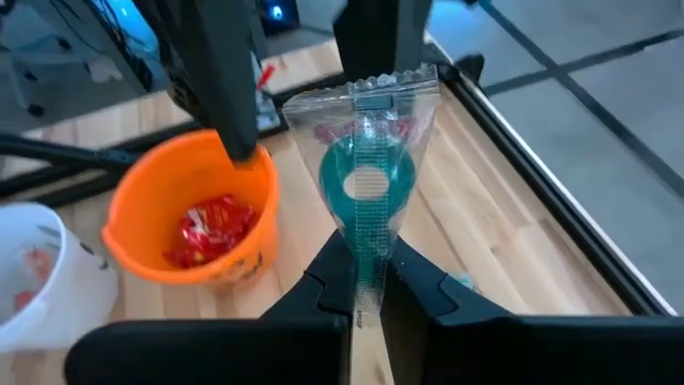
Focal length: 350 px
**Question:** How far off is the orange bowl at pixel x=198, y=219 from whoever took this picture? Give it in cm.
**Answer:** 39.6 centimeters

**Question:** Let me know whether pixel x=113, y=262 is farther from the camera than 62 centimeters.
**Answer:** no

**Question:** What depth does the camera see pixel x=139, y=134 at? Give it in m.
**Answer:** 0.572 meters

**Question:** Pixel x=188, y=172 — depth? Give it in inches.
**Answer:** 15.8 inches

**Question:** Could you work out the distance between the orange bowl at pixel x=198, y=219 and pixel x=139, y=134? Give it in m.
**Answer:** 0.276 meters

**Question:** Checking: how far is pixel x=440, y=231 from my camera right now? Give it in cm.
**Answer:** 43.8 centimeters

